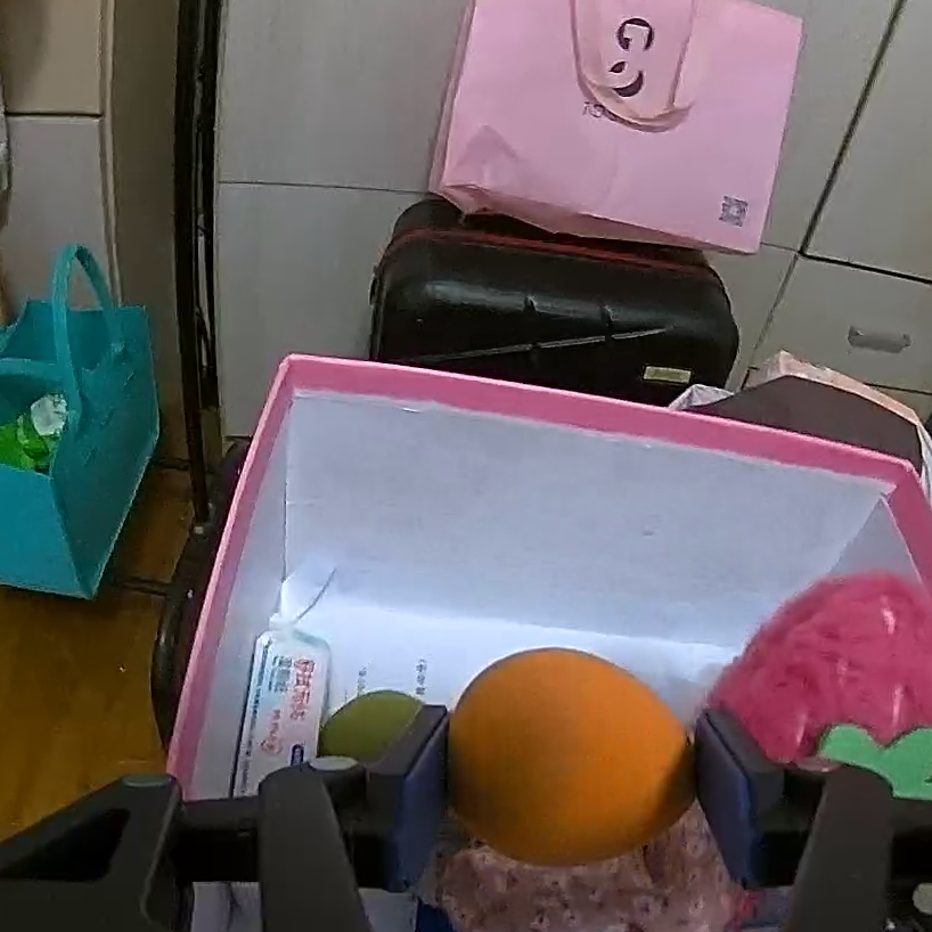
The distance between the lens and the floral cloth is 19 centimeters.
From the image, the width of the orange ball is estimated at 4 centimeters.
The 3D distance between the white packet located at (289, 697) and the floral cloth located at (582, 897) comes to 10 centimeters.
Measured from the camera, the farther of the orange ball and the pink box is the pink box.
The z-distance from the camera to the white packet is 23 centimeters.
